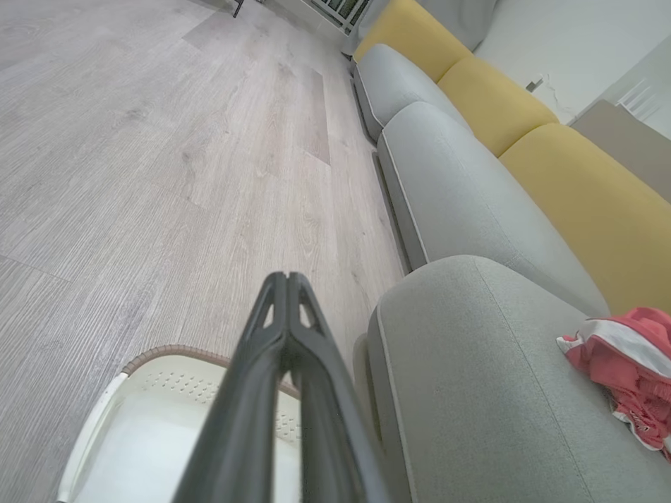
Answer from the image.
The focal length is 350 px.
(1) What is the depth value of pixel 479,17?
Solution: 300.8 cm
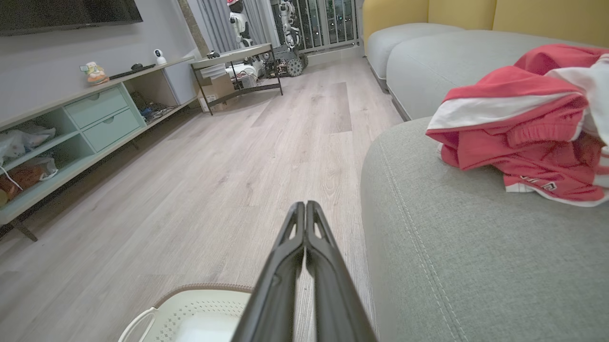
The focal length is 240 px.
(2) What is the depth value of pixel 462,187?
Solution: 29.5 cm
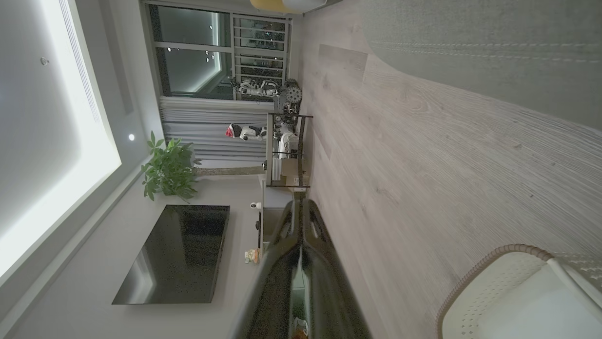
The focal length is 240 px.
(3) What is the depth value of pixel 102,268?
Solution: 214.8 cm
